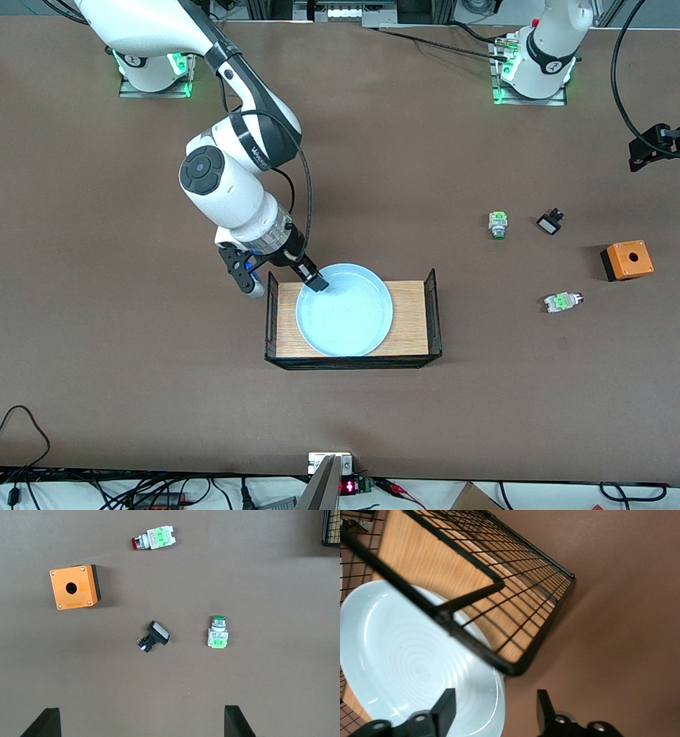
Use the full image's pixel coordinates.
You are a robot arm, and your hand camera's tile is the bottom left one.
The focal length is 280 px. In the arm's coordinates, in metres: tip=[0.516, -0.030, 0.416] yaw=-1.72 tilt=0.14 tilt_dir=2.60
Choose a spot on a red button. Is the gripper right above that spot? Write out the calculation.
Red button: pixel (154, 539)
Going straight down, the gripper lands at: (167, 592)
Offset right in the image ≈ -0.022 m
Offset up in the image ≈ 0.107 m
Image right, in the arm's axes = (cos(yaw), sin(yaw)) = (cos(-1.72), sin(-1.72)) = (-0.149, -0.989)
Image up, in the arm's axes = (-sin(yaw), cos(yaw)) = (0.989, -0.149)
Move = offset right · image right + offset up · image up = -0.022 · (-0.149, -0.989) + 0.107 · (0.989, -0.149) = (0.109, 0.006) m
Target = tip + move = (0.516, -0.030) + (0.109, 0.006) = (0.625, -0.024) m
Length of the move = √(0.109² + 0.006²) = 0.109 m
Lined up (within 0.02 m)? 0.109 ≥ 0.02, so no
